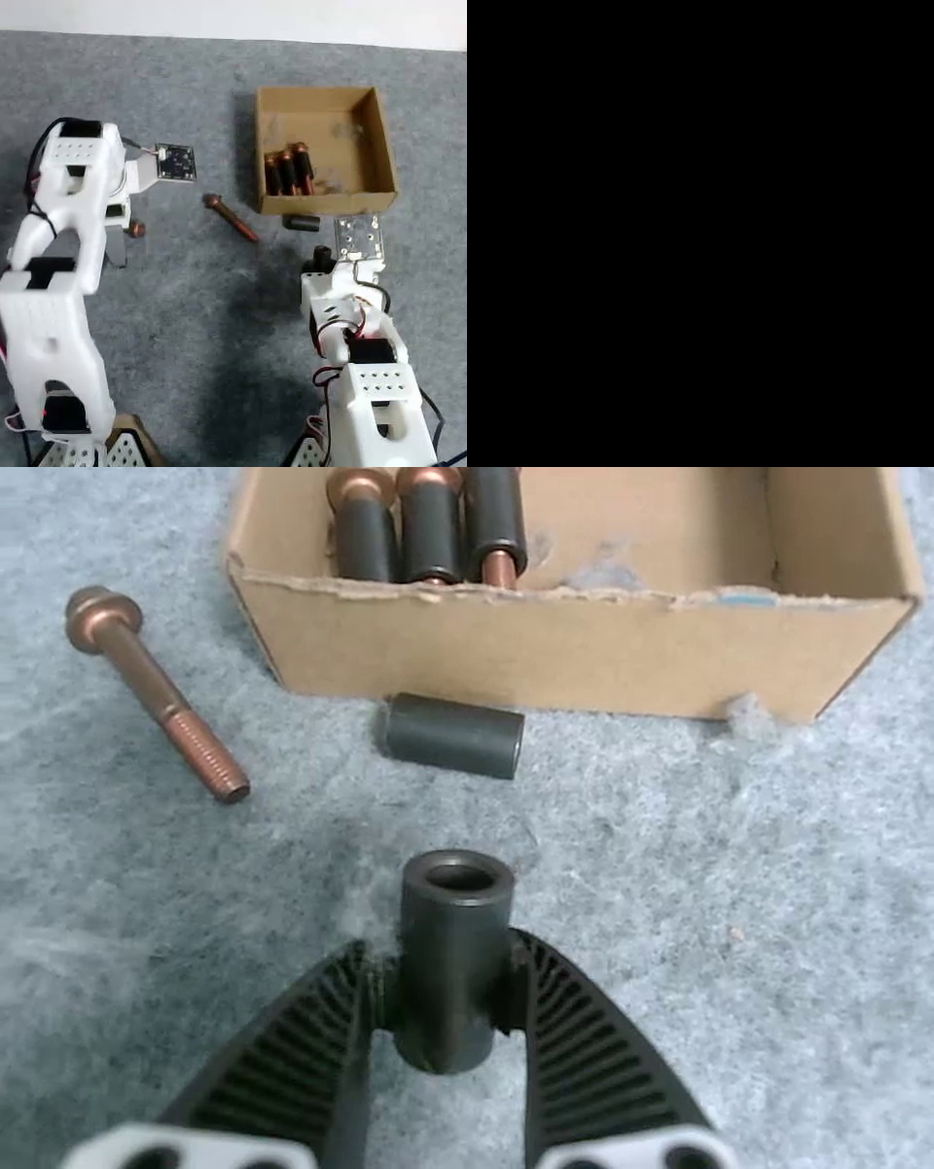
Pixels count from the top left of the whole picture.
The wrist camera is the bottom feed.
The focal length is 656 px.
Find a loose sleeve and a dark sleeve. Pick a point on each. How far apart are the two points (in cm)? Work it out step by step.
Loose sleeve: at (454, 737), depth ≈ 16.6 cm
Dark sleeve: at (456, 921), depth ≈ 10.2 cm
Gap in the image plane ≈ 3.7 cm
Depth gap = 16.6 - 10.2 = 6.4 cm
Distance = √(gap in the image plane² + depth gap²) = √(3.7² + 6.4²) = 7.4 cm
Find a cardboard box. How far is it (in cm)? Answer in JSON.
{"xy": [585, 650], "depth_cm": 15.8}
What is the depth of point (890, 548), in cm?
14.7
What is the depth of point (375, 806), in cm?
17.2
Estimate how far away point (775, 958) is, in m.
0.157
